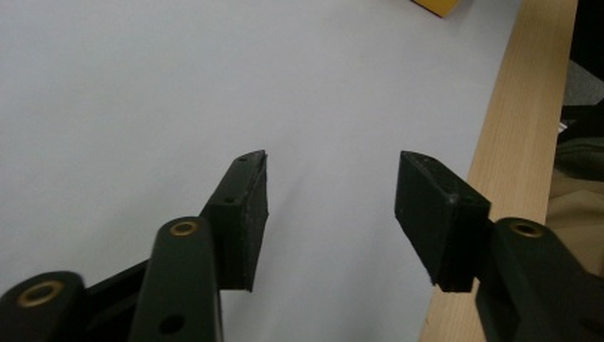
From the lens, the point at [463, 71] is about 22.8 cm away.
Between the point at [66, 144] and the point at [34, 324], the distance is 12.9 cm.
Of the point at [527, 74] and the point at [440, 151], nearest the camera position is the point at [440, 151].
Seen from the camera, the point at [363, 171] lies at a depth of 17.9 cm.
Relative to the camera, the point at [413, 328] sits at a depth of 15.5 cm.
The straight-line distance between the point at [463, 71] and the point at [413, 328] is 18.1 cm.
